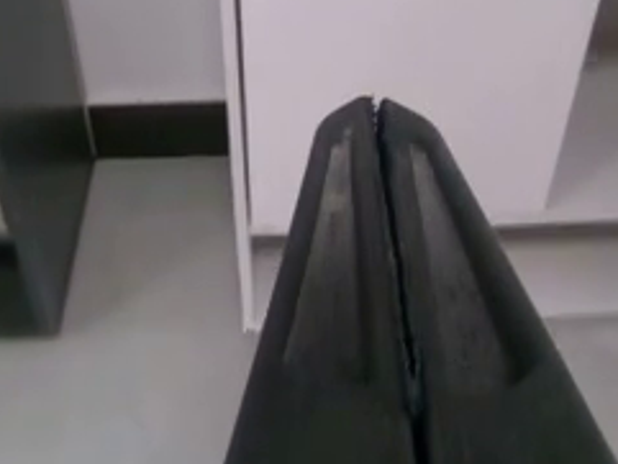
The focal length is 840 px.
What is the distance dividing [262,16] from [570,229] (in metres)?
0.410

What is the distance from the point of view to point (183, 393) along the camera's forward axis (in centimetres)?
72.8

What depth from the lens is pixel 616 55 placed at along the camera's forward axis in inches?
32.00

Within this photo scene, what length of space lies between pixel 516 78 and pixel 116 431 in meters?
0.422

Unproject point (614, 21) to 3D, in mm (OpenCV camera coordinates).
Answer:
(303, -210, 833)

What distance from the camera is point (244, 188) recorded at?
0.630m

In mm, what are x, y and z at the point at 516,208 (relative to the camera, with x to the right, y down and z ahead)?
(162, -19, 671)

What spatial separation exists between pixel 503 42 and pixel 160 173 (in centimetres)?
46.1

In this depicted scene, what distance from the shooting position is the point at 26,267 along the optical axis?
68.2 cm

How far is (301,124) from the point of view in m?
0.590

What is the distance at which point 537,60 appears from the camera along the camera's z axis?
1.871ft

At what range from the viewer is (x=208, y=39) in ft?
2.749

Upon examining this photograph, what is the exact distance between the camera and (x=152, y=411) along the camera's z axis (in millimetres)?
717

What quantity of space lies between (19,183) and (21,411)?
0.198 m

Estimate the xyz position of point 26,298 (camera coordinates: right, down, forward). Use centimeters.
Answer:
(-23.8, 5.5, 71.8)

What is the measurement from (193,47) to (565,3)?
0.416 meters

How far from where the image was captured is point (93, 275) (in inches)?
31.91
